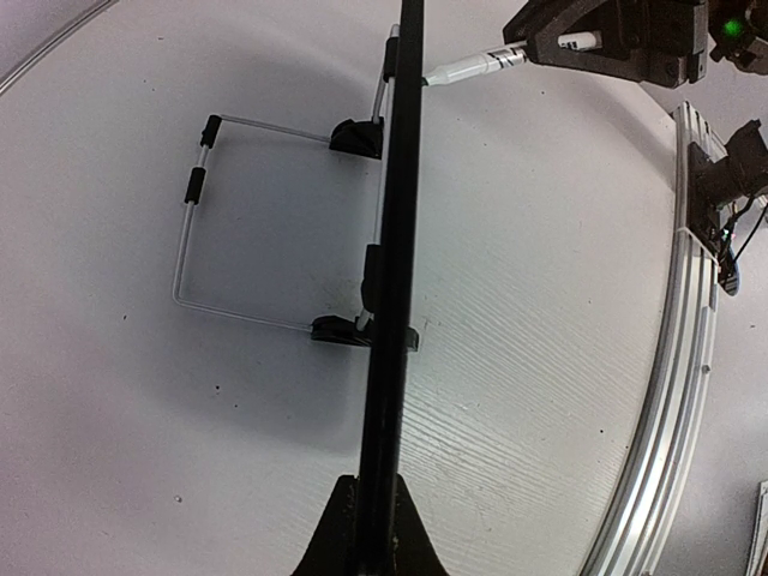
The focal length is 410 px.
lateral and vertical gripper move to the marker ... 2.1 inches to the right, 4.3 inches up
left-right and up-down from the tool axis to the black bar at [379, 455] ... 0.0 inches to the right, 1.3 inches up
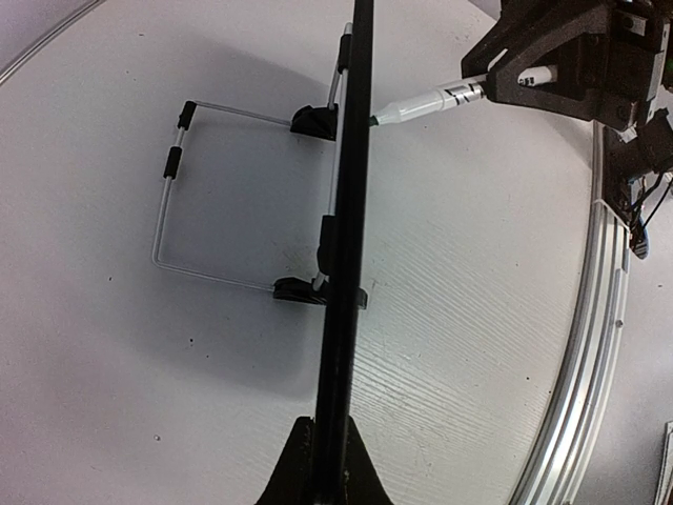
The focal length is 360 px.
lateral and vertical gripper move to the marker ... 2.1 inches to the right, 3.5 inches up
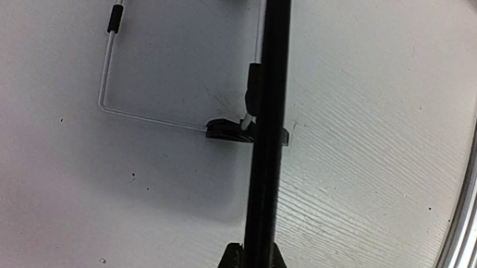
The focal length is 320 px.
lateral and vertical gripper move to the black bar at [265, 170] ... 0.1 inches to the right, 1.8 inches up
